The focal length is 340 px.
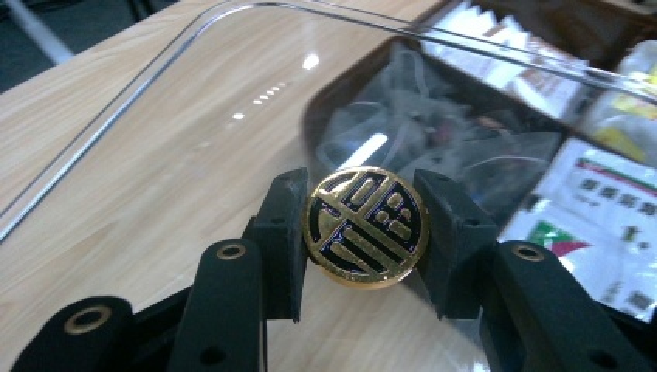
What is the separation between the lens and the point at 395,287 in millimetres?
205

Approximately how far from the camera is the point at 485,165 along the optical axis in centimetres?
19.0

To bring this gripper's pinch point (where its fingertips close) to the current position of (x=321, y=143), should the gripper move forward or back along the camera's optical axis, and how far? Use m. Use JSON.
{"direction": "forward", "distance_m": 0.076}

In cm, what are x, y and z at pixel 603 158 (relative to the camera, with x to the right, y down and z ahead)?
(15.6, -1.5, 18.8)

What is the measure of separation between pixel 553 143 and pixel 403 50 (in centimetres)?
11.1

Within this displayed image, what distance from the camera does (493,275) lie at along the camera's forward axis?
7.3cm

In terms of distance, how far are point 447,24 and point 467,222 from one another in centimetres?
24.5

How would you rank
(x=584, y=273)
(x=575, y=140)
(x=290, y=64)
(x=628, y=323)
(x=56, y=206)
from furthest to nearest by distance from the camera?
1. (x=290, y=64)
2. (x=56, y=206)
3. (x=575, y=140)
4. (x=584, y=273)
5. (x=628, y=323)

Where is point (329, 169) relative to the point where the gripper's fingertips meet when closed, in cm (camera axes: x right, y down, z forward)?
(-0.9, -1.5, 6.3)

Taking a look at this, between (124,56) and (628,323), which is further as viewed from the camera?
(124,56)

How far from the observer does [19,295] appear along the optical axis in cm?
20.6

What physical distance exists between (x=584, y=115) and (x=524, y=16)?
12.3 cm

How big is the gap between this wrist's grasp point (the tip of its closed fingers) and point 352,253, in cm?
2.7

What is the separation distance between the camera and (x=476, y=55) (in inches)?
10.17

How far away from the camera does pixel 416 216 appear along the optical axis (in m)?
0.09

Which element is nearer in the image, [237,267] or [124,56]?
[237,267]

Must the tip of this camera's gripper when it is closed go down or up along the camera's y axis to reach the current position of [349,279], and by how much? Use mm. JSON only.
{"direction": "down", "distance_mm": 17}

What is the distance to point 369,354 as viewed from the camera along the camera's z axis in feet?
0.61

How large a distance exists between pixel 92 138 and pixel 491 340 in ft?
1.01

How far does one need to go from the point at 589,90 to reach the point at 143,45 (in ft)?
1.31

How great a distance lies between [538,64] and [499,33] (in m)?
0.05

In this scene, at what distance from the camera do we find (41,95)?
0.30 m

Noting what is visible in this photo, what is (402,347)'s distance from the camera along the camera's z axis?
0.19 m

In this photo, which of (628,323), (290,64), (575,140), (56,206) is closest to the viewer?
(628,323)

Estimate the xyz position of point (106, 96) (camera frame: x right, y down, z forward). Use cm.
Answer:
(-19.5, -7.8, 29.4)

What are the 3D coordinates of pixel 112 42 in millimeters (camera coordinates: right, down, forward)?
(-215, -143, 333)

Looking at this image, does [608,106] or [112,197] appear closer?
[608,106]
